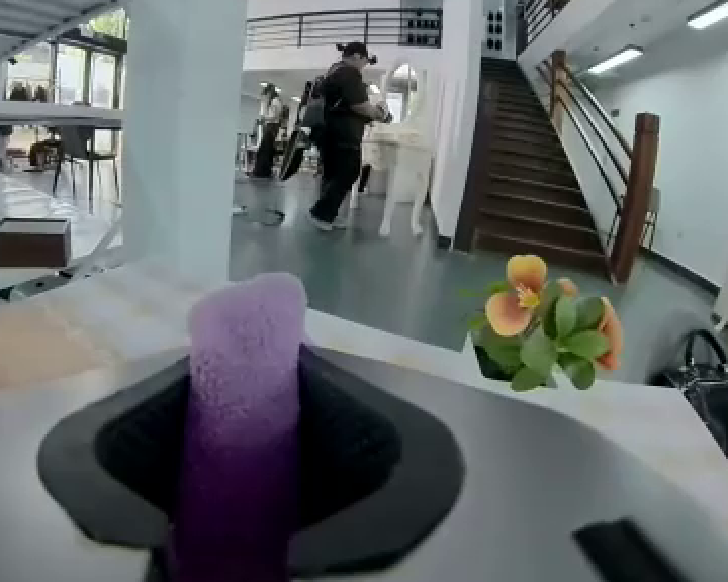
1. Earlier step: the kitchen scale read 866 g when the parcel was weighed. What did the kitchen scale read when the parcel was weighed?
The scale read 866 g.
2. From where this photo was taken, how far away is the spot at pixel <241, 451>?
Maybe 8.3 centimetres.
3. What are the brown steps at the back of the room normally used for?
They are used for walking up or down between floors.
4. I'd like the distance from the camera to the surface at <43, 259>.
About 49.0 centimetres.
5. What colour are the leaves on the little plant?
The leaves are green.
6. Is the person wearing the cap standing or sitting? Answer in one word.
Standing
